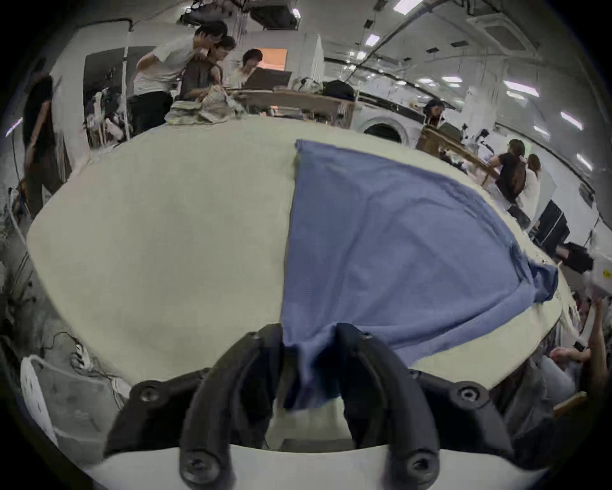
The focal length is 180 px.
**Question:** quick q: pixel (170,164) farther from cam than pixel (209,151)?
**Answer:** No.

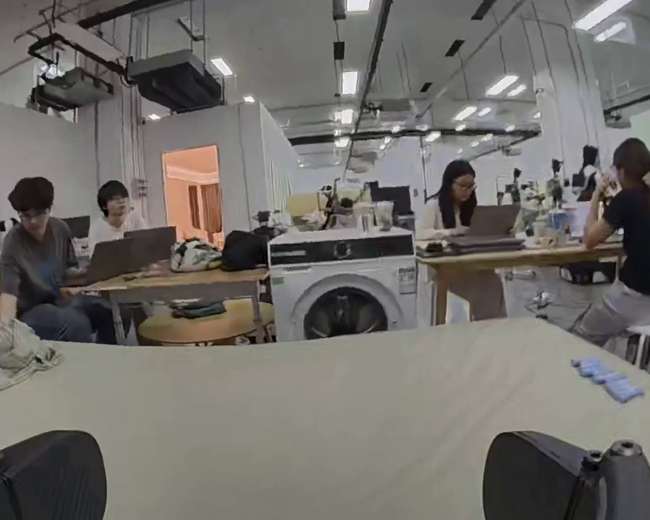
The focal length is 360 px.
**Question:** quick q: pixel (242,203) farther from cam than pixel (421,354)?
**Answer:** Yes.

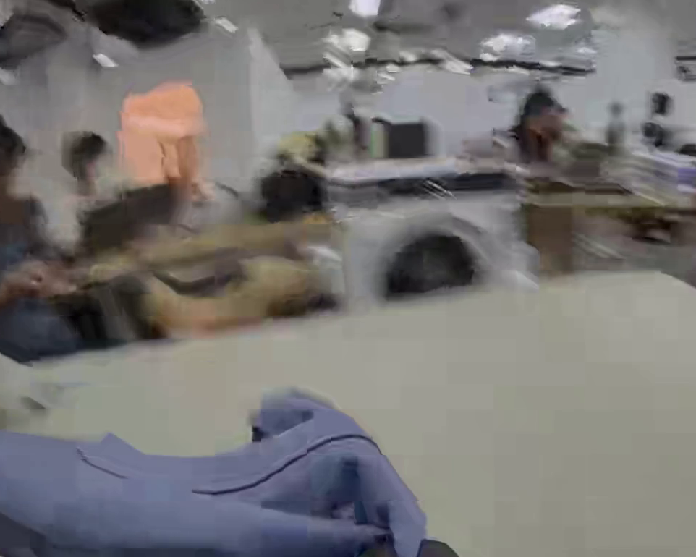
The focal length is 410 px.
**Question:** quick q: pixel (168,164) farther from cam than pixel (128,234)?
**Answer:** Yes.

